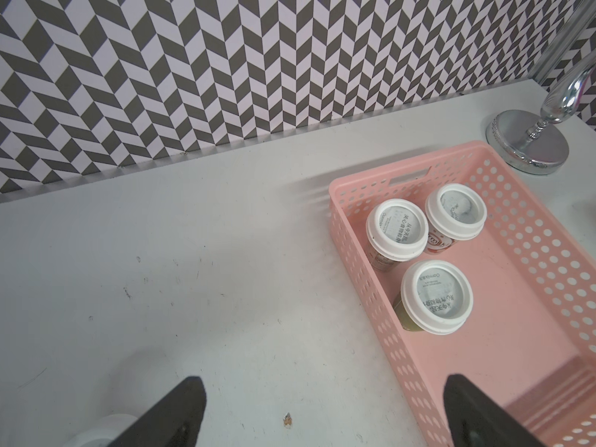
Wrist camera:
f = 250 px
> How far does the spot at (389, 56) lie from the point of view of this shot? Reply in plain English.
The spot at (389, 56) appears at a camera distance of 44.9 cm.
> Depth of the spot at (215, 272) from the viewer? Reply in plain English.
The spot at (215, 272) sits 32.9 cm from the camera.
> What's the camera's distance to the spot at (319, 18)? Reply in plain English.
The distance between the lens and the spot at (319, 18) is 36.6 cm.
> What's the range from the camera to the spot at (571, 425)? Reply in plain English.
The distance from the camera to the spot at (571, 425) is 24.3 cm.
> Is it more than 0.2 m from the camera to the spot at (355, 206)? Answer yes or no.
yes
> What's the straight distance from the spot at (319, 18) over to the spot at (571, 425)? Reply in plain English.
The distance of the spot at (319, 18) from the spot at (571, 425) is about 55.6 cm.
